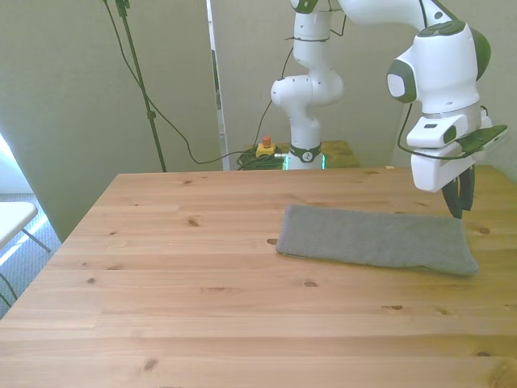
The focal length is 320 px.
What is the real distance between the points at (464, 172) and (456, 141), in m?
0.10
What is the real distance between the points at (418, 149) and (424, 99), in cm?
8.9
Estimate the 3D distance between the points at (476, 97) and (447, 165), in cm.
11.6
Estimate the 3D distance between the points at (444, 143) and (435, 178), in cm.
6.1
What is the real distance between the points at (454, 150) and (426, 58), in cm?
16.9
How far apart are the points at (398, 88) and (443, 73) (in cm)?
9.9
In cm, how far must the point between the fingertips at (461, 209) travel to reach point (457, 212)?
1.9
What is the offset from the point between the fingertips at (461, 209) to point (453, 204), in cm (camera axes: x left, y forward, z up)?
2.5, -1.5, 1.0
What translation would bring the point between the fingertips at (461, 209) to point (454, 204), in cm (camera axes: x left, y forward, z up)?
2.5, -1.6, 1.0
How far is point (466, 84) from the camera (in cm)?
50.8
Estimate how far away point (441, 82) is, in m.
0.51
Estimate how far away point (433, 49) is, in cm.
50.0
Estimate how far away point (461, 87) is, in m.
0.51
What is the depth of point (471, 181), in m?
0.61
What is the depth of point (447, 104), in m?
0.53
